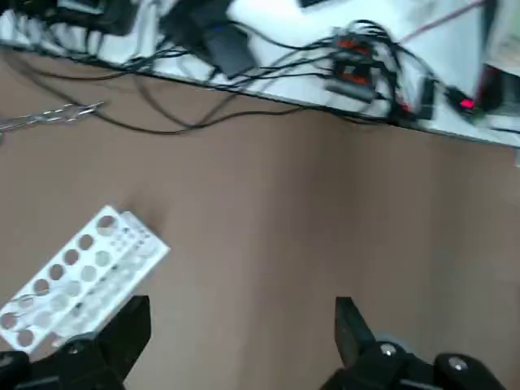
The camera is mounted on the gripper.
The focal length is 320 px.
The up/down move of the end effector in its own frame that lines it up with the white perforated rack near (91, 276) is 9 cm down.
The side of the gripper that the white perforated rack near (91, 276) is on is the left.
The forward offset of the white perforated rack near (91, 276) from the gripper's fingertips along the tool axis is 27 cm.
